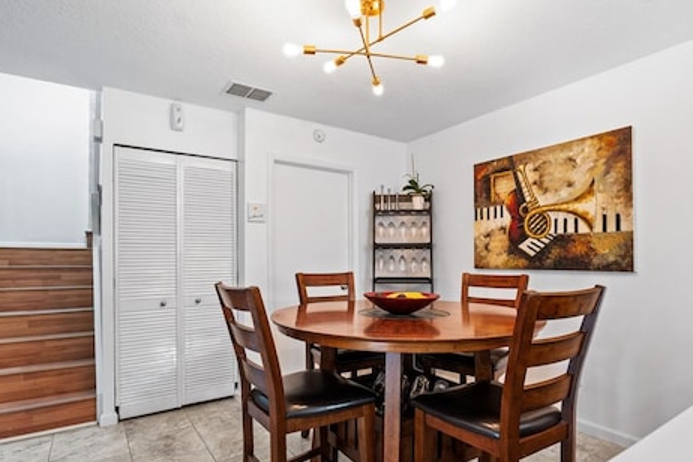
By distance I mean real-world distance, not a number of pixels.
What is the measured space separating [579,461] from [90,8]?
140 inches

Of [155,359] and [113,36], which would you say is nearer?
[113,36]

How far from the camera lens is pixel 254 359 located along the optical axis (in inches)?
128

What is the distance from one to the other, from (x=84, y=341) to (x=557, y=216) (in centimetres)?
374

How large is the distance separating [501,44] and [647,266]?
62.2 inches

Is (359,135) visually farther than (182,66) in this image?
Yes

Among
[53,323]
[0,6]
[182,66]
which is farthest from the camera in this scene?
[53,323]

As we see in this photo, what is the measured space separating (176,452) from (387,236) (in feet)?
8.00

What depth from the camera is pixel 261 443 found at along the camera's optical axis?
2.51 metres

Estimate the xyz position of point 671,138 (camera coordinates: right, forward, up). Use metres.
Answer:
(1.88, 2.30, 0.53)

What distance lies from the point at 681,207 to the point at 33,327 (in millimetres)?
4612

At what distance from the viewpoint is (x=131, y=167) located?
10.2ft

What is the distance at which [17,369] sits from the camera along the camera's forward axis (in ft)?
9.74

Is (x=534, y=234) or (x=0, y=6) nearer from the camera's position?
(x=0, y=6)

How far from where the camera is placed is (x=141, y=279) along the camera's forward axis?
3.08 meters

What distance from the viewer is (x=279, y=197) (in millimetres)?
3652

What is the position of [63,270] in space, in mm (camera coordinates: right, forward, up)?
(-2624, 3863, -388)

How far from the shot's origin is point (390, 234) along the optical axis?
3891 mm

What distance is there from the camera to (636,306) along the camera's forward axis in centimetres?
238

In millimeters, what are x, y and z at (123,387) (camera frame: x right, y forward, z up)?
(-1619, 2940, -1155)

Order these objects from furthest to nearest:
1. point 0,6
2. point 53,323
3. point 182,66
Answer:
point 53,323, point 182,66, point 0,6

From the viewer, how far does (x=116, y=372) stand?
292 cm

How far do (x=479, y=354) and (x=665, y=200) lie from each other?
1.55 meters
